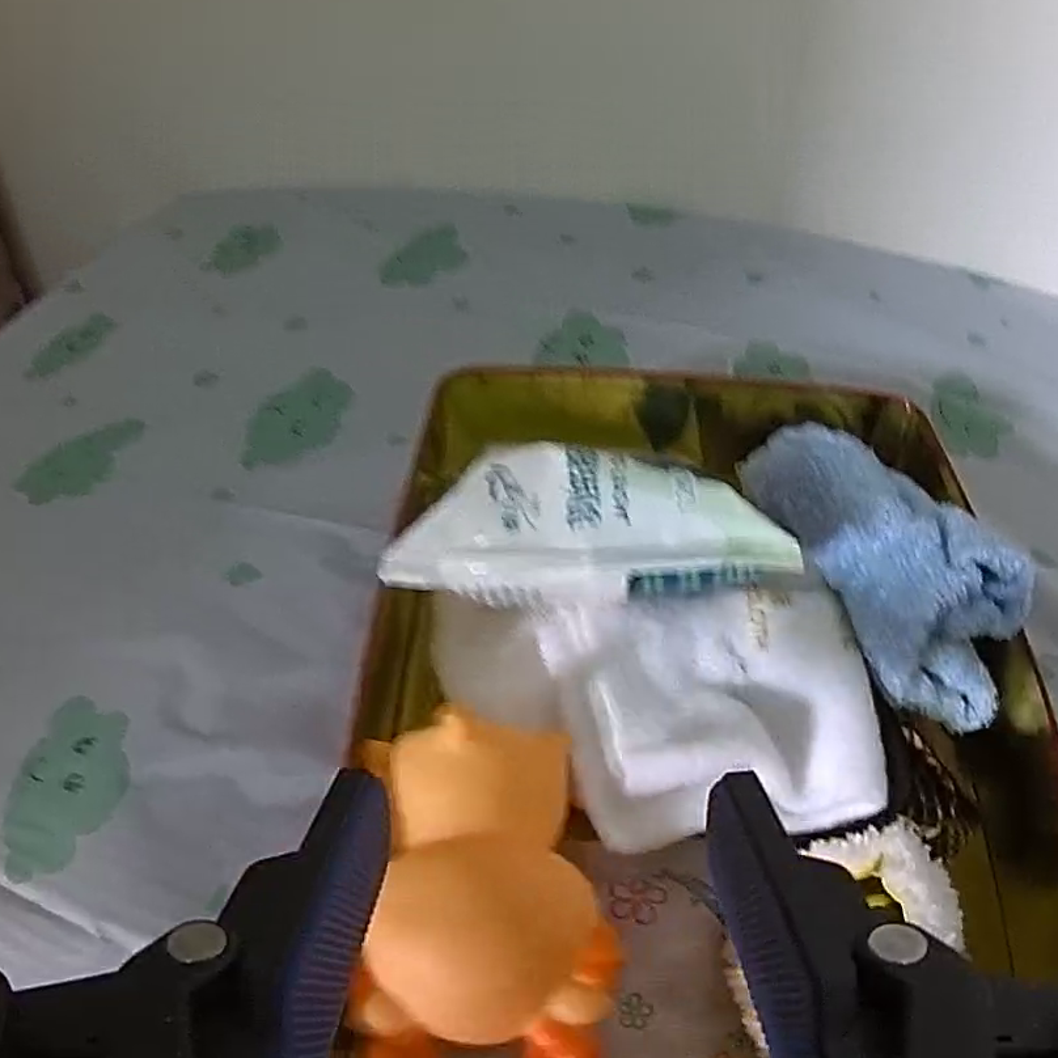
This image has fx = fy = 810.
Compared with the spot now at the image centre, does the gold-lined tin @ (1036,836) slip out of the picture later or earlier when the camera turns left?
Earlier
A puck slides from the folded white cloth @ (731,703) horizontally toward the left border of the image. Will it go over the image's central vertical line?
Yes
